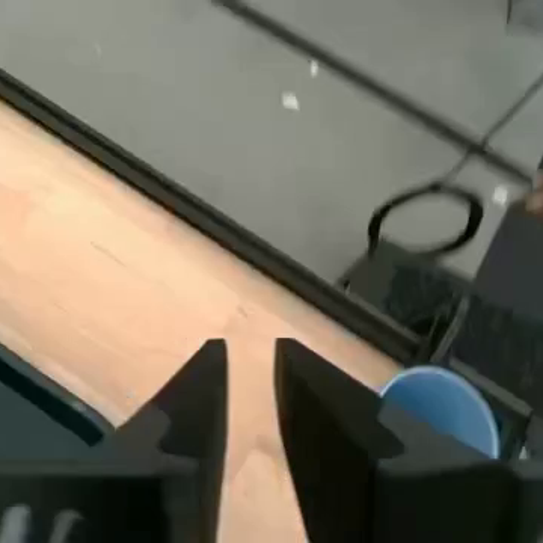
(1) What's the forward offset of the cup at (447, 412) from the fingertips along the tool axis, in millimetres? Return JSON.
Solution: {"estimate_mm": 152}
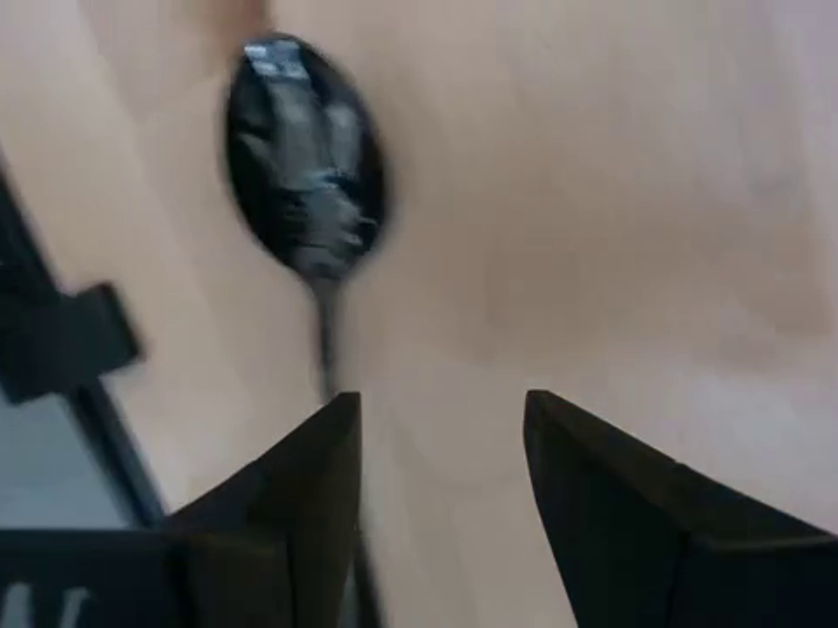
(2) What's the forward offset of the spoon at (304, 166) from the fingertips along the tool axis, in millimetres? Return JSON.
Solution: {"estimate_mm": 33}
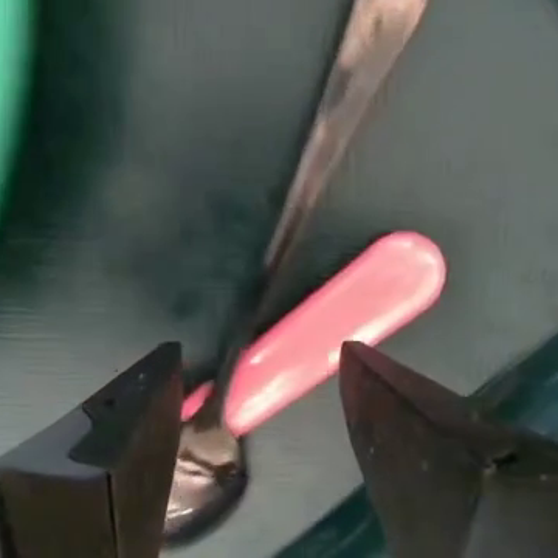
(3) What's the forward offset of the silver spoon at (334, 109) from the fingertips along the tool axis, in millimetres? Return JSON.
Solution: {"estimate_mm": 28}
